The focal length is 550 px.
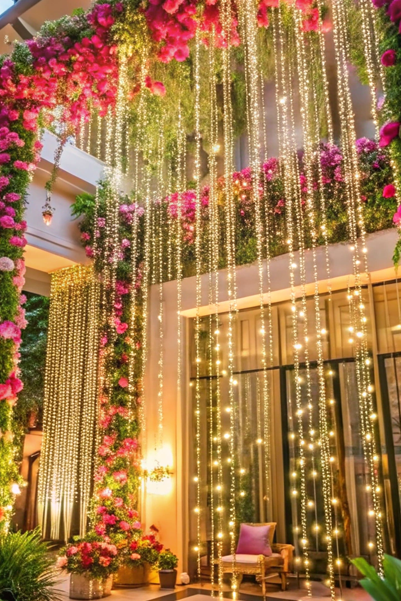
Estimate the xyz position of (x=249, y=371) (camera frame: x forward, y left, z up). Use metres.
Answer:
(7.96, -0.70, -1.02)

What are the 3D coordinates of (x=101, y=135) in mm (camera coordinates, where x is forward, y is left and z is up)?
(9475, 1695, 2845)

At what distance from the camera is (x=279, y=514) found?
291 inches

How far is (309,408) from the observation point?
24.1ft

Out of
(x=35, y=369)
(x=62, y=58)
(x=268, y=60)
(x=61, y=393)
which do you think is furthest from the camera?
(x=35, y=369)

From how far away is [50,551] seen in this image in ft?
33.3

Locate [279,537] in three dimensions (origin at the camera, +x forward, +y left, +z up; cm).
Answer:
(737, -105, -313)

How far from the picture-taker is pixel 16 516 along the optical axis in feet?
39.0

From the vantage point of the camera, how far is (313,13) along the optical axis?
17.1 ft

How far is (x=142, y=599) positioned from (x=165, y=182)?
6049 millimetres

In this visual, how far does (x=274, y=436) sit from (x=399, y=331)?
223 centimetres

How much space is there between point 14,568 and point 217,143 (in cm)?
642

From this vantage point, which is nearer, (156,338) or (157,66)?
(157,66)

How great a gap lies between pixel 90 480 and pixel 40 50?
598 cm

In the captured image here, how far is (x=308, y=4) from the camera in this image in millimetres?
4905

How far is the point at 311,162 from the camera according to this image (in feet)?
23.0

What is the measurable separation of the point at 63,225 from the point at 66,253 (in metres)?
0.44

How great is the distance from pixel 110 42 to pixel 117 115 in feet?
7.20

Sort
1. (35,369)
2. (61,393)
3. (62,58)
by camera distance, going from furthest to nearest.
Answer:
(35,369) → (61,393) → (62,58)

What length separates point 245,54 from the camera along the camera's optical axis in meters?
7.32

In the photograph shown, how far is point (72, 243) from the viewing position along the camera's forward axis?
8.91m

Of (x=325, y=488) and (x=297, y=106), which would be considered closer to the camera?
(x=325, y=488)

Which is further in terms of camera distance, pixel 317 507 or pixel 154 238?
pixel 154 238
